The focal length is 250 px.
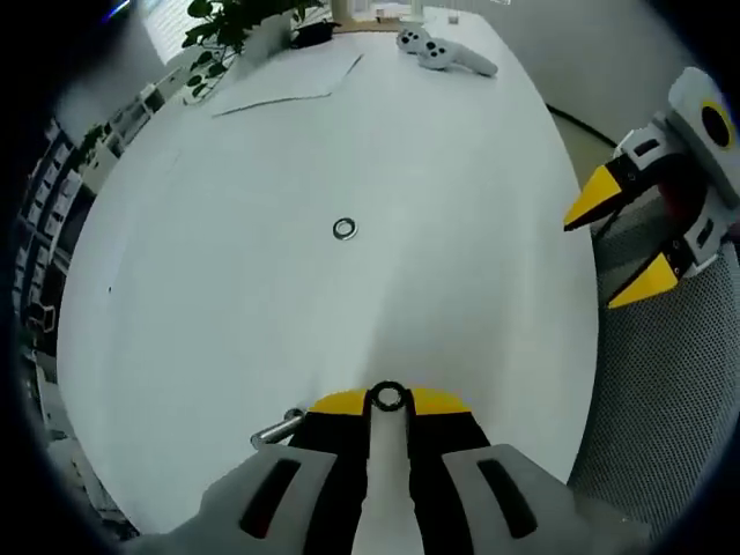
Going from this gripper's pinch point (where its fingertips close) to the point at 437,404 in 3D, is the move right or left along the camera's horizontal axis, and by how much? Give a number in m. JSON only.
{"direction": "right", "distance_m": 0.024}

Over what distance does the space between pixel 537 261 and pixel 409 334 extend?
0.389 ft

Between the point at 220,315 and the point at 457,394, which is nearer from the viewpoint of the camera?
the point at 457,394

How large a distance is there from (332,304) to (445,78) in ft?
1.20

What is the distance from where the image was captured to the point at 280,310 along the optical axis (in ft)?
0.55

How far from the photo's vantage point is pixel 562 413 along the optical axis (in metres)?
0.13

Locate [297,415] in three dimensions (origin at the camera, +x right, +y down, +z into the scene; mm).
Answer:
(-56, 89, 138)

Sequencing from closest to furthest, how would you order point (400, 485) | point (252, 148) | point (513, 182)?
point (400, 485) < point (513, 182) < point (252, 148)

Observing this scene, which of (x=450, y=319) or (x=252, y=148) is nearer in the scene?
(x=450, y=319)

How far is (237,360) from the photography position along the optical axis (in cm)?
15.6

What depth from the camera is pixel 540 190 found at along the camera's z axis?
0.19 metres

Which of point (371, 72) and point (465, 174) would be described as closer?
point (465, 174)

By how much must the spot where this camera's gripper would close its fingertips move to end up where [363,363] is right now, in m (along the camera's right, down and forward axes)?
(-0.010, 0.003, 0.029)

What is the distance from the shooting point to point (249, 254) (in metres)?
0.18

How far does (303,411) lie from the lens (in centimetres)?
14.4

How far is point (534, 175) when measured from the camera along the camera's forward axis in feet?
0.65

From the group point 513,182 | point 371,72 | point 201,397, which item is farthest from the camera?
point 371,72

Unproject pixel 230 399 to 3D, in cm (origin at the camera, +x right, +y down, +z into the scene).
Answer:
(-11.8, 9.2, 14.6)

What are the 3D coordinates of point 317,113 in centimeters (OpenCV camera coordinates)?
(-8.1, -20.8, 24.3)

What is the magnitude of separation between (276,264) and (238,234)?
0.188ft

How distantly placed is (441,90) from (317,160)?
0.674 feet

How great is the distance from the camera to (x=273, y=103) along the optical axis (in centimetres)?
26.8

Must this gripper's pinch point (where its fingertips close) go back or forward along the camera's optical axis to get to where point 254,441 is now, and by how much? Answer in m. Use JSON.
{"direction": "back", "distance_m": 0.037}

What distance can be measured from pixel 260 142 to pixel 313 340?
242 millimetres

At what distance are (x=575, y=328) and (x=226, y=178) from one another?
1.230 ft

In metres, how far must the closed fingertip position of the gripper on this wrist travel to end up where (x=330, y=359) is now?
0.04

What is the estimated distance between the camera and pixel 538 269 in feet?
0.55
